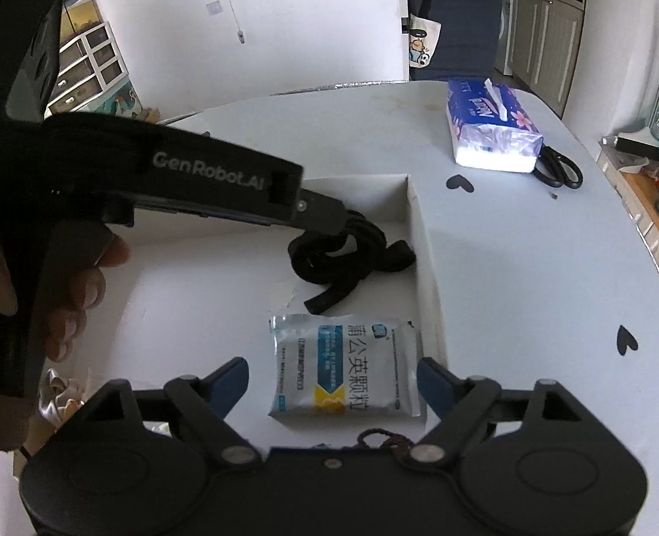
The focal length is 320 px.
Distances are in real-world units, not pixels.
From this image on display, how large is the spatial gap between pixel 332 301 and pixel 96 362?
22.4 centimetres

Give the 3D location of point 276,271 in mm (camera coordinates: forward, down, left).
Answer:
(254, 2, 42)

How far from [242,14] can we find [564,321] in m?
1.31

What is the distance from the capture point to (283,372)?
0.19 m

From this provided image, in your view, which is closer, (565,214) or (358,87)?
(565,214)

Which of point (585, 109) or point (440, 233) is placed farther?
point (585, 109)

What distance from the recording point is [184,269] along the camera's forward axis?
27.1cm

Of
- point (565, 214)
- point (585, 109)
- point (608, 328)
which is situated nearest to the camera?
point (608, 328)

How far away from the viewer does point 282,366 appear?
194mm

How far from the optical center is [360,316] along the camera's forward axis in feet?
0.71

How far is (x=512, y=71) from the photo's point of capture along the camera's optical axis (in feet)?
6.18

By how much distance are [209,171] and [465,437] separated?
0.10 meters

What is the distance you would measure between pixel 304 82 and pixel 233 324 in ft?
4.01

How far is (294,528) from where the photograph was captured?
3.7 cm

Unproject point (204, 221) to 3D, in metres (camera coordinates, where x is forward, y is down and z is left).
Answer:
(0.273, -0.043, 0.113)

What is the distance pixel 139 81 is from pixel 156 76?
0.10 meters

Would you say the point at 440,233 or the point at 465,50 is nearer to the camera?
the point at 440,233

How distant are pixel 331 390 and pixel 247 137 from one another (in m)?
0.34

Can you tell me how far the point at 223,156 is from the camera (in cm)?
8.9

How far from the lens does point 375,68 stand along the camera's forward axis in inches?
43.42

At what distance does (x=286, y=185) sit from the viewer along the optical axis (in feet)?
0.35

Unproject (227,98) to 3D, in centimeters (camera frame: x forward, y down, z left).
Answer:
(120.0, -73.3, 43.9)

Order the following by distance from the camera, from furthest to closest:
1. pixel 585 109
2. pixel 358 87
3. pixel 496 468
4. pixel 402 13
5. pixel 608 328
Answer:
pixel 585 109 > pixel 402 13 > pixel 358 87 > pixel 608 328 > pixel 496 468
